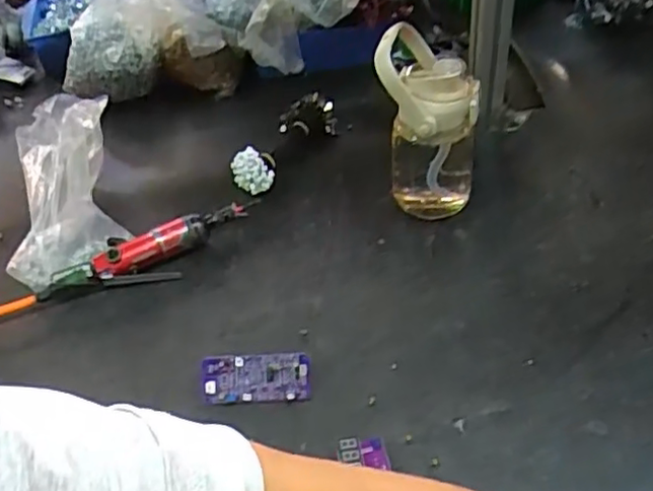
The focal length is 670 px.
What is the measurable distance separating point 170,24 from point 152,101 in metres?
0.127

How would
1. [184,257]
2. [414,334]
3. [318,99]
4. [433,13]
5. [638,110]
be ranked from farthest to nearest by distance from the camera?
[433,13] > [638,110] > [318,99] > [184,257] > [414,334]

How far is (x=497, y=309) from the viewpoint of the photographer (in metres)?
0.742

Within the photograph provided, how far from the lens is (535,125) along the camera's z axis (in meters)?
0.975

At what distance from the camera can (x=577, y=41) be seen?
1135 millimetres

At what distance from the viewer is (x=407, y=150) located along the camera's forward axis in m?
0.882

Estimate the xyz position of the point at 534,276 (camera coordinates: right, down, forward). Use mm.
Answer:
(241, 36, 773)

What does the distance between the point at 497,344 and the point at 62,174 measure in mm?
563

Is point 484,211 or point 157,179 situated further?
point 157,179

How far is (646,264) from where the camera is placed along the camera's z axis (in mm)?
771

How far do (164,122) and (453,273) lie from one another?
1.847 ft

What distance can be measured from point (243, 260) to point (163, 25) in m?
0.439

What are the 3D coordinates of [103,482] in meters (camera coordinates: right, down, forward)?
(-0.076, 0.081, 0.228)

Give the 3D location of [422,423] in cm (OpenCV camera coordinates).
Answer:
(9.4, 17.4, 65.4)

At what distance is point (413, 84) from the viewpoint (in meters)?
0.747

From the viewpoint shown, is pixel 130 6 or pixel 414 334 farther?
pixel 130 6

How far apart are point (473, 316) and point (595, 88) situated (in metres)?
0.596

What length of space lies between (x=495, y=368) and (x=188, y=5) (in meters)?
0.693

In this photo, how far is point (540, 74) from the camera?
1140 millimetres

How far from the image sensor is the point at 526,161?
911 millimetres

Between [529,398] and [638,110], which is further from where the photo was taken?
[638,110]

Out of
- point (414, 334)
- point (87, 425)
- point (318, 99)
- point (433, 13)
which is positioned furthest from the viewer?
point (433, 13)

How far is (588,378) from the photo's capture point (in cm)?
67.7
